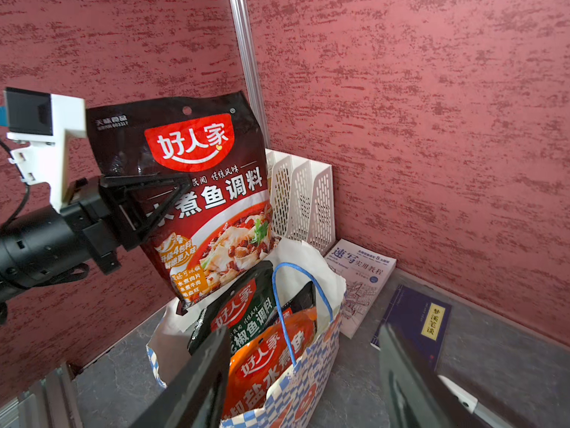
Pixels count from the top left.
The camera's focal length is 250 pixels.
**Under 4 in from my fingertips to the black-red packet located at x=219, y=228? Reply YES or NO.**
NO.

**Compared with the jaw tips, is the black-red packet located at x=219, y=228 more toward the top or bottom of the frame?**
Top.

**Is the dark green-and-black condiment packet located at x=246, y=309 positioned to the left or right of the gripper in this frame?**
Left.

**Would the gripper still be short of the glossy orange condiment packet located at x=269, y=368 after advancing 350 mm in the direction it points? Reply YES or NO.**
NO.

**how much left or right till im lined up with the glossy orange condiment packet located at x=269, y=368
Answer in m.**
0.048 m to the left.

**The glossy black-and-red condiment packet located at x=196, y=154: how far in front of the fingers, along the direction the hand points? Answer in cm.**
Around 21.2 cm.

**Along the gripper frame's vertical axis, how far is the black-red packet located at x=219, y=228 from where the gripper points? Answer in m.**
0.083 m down.

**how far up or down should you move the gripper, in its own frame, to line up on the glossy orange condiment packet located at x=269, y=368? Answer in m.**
0.274 m down.

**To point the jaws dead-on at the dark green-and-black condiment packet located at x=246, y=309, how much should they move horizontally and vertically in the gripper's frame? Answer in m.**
0.104 m to the left and 0.287 m down.

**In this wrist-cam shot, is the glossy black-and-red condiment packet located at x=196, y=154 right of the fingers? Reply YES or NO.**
NO.

